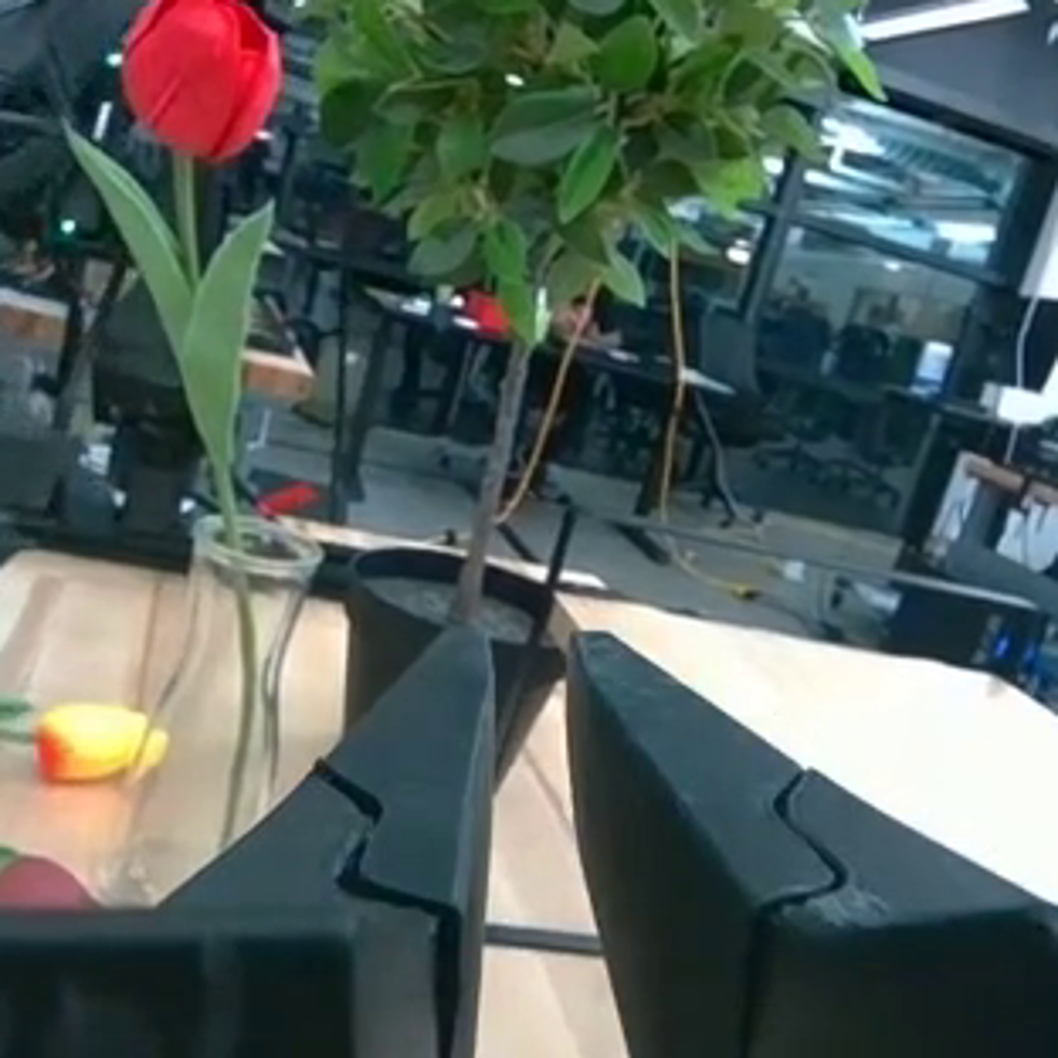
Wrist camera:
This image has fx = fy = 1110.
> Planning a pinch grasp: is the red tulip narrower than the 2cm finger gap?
no
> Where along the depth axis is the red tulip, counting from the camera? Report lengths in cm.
28.2cm
